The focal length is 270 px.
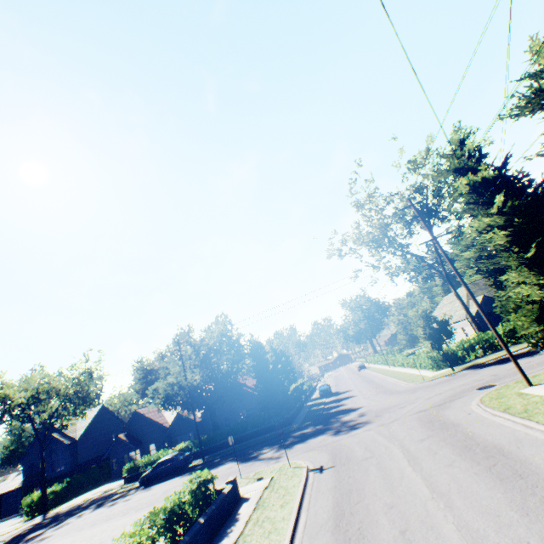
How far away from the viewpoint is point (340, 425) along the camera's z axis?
65.7 ft

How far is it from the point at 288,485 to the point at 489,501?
8.18 m

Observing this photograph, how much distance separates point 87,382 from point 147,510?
34150 millimetres

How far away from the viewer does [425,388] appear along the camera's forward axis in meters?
21.4

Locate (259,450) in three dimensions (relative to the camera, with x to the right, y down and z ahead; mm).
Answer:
(-1000, 14444, 22062)

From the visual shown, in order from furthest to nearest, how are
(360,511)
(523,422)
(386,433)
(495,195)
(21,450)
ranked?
(21,450) → (386,433) → (495,195) → (523,422) → (360,511)

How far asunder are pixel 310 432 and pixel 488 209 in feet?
63.0

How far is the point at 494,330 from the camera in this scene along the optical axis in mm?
14172

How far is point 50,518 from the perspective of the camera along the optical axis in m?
26.5

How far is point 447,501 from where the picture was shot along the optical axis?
24.1 ft

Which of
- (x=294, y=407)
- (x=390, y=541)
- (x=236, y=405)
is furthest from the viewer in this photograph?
(x=236, y=405)

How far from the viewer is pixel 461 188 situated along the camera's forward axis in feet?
44.8

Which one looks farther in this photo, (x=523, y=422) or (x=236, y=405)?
(x=236, y=405)

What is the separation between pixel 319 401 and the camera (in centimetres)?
3722

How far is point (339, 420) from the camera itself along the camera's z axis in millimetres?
21750

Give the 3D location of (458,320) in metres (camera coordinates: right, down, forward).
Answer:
(25.83, 6.65, 37.66)

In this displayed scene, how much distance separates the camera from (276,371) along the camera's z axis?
117 feet

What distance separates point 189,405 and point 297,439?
1478 centimetres

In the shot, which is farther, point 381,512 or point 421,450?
point 421,450

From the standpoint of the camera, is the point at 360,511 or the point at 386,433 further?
the point at 386,433

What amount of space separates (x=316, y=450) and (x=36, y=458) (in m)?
51.9

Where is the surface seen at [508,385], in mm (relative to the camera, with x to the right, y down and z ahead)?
(12613, 6046, 14492)

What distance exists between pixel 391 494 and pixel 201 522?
6.85m
